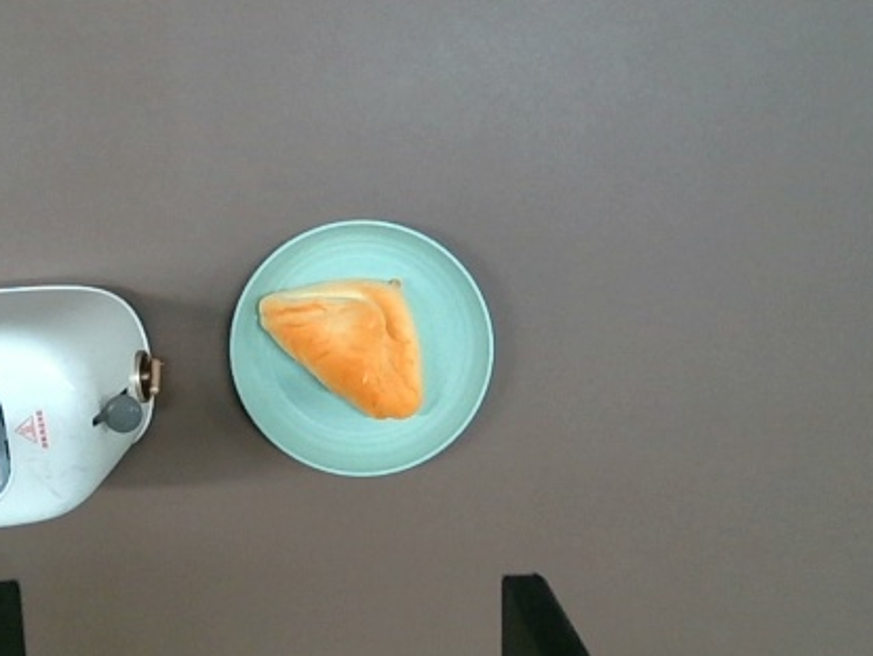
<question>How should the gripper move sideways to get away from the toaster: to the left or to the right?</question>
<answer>Right.</answer>
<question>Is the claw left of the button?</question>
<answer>No.</answer>
